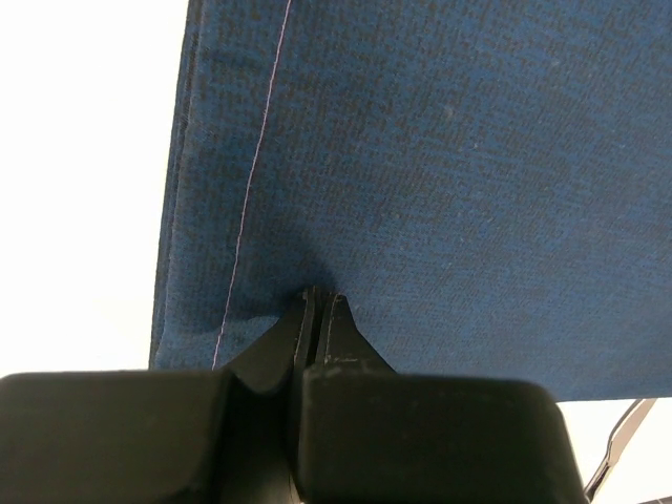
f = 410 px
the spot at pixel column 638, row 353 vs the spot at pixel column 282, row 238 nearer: the spot at pixel column 282, row 238
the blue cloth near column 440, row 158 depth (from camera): 5.0 inches
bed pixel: bed not visible
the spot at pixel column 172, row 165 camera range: 4.3 inches
